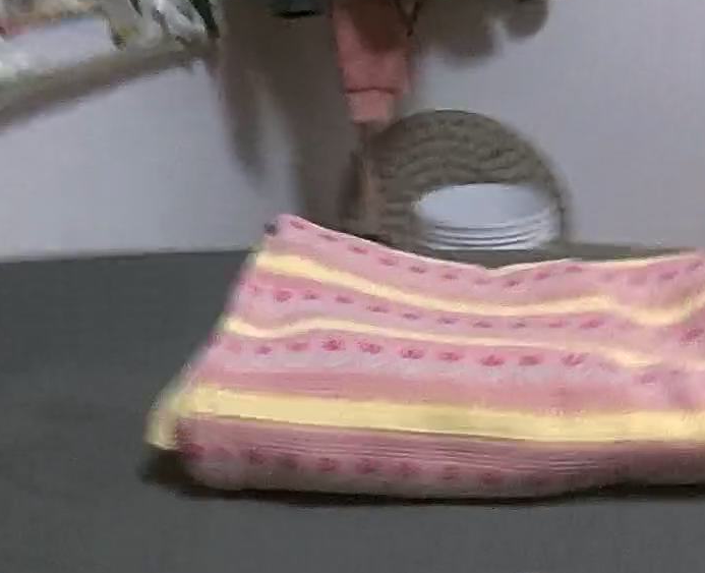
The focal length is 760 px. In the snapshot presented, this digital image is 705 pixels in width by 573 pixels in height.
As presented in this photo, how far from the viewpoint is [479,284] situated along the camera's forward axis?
381 millimetres

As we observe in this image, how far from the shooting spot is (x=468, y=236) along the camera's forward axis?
1.24 meters

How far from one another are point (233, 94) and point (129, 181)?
0.39m

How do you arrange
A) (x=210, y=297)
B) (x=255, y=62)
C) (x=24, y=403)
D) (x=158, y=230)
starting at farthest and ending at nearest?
(x=255, y=62) > (x=158, y=230) > (x=210, y=297) > (x=24, y=403)

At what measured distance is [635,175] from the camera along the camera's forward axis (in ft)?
5.07

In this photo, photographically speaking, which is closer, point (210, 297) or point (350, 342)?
point (350, 342)

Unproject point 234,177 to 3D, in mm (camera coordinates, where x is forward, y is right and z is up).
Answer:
(1383, -214, 203)

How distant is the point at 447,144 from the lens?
1605 millimetres

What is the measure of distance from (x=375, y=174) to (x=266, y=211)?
267mm

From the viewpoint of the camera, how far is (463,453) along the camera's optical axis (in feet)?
0.96

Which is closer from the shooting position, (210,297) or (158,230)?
(210,297)

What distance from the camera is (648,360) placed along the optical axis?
32.2cm

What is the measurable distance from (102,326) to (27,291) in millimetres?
118

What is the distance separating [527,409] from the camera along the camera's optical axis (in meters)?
0.29

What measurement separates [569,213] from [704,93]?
0.41 meters

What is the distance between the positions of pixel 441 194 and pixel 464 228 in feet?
0.47

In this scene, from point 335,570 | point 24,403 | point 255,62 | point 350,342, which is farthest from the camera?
point 255,62

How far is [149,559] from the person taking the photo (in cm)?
27.7

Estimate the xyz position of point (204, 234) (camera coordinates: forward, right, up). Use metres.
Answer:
(1.284, -0.250, 0.091)

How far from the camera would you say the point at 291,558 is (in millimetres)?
275

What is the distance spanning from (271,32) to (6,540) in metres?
1.35

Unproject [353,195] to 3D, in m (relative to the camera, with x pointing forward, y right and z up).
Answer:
(1.631, 0.004, 0.195)
